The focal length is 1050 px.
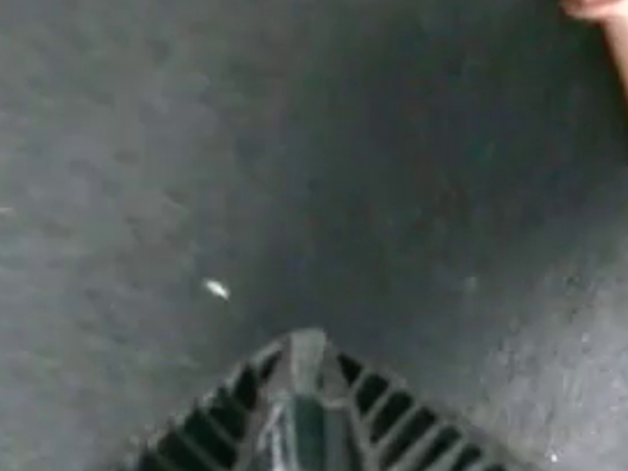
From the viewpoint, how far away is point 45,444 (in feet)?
0.660

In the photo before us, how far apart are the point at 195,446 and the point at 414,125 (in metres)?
0.093

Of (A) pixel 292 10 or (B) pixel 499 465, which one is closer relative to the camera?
(B) pixel 499 465

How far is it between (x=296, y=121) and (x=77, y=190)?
0.040 metres

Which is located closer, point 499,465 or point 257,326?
point 499,465

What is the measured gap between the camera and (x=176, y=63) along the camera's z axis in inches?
7.10

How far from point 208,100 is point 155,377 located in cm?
5.3

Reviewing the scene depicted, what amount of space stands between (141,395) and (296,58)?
2.73 inches

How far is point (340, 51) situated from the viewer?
18.2cm

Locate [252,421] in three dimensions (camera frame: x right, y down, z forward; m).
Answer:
(-0.007, 0.021, 0.118)

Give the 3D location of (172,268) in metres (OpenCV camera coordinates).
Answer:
(-0.025, 0.006, 0.192)

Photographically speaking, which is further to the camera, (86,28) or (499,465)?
(86,28)

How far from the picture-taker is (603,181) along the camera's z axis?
0.641 ft

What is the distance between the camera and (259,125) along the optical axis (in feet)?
0.607

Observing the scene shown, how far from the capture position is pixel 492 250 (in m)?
0.198

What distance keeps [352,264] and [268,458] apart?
0.082m

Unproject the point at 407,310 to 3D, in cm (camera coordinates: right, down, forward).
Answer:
(1.8, 1.4, 20.0)

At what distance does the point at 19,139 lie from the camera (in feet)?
0.597

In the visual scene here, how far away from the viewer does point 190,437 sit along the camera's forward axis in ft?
0.371

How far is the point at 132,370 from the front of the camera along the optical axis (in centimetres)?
19.8

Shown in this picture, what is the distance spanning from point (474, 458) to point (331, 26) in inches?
3.78
